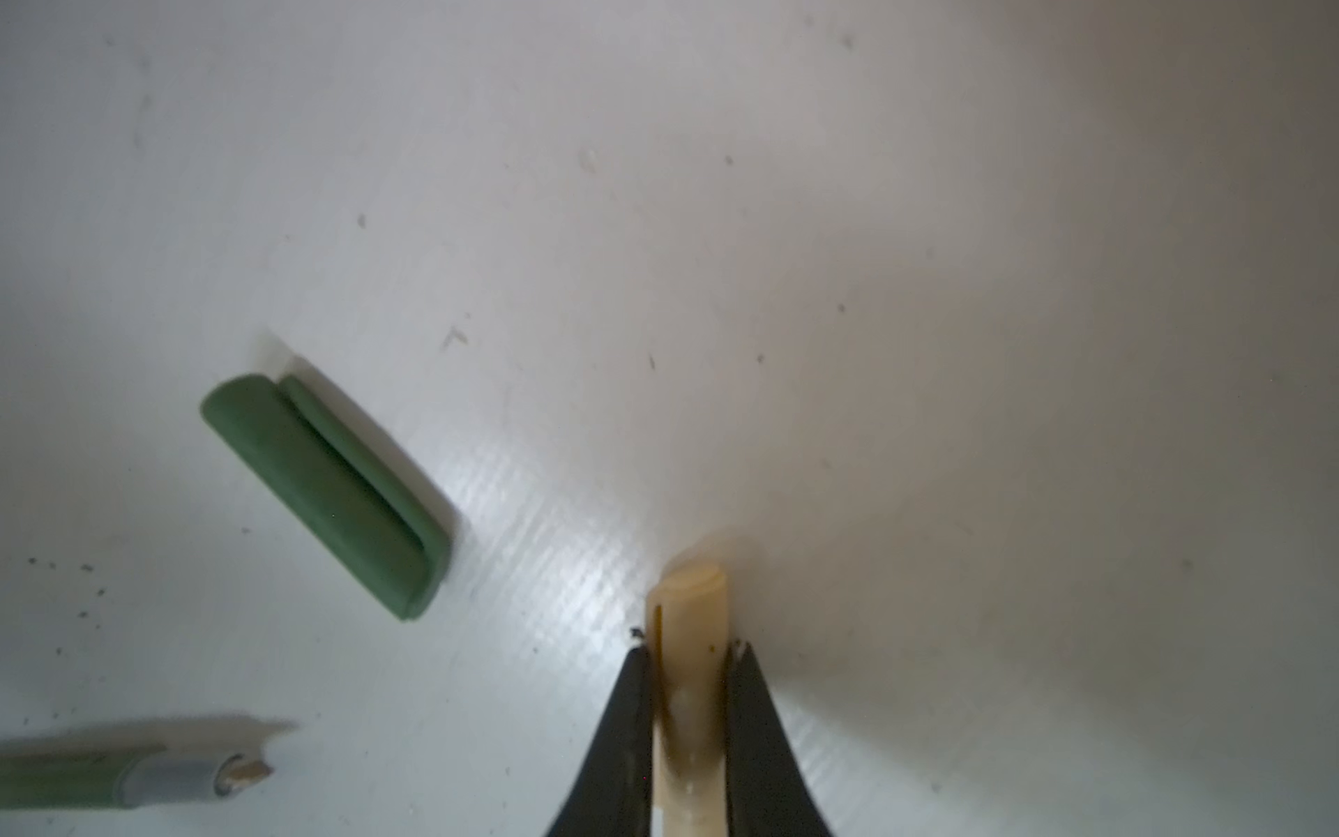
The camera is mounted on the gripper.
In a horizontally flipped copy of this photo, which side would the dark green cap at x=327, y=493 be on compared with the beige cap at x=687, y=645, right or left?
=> right
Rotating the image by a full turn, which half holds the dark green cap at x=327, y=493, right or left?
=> left
